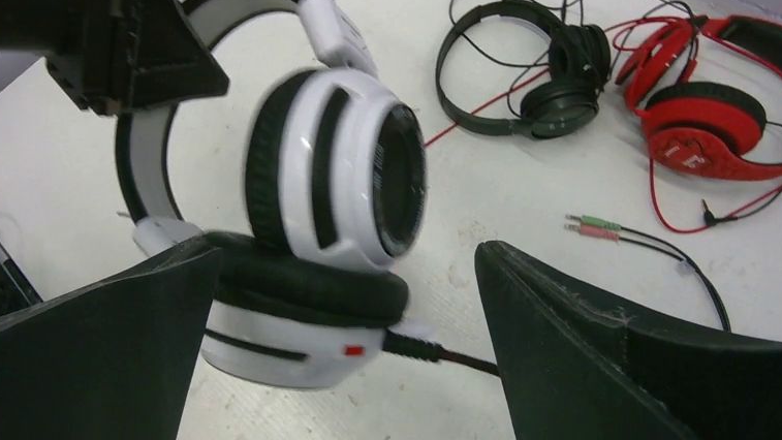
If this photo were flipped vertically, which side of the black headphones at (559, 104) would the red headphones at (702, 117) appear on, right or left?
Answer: Right.
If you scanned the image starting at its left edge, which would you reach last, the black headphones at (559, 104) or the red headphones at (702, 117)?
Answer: The red headphones.
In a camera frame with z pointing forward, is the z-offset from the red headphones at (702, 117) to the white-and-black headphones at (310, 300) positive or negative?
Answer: Negative.
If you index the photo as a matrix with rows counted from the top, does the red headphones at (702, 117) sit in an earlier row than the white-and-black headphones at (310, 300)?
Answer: Yes.
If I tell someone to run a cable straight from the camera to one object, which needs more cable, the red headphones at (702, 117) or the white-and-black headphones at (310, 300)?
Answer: The red headphones.
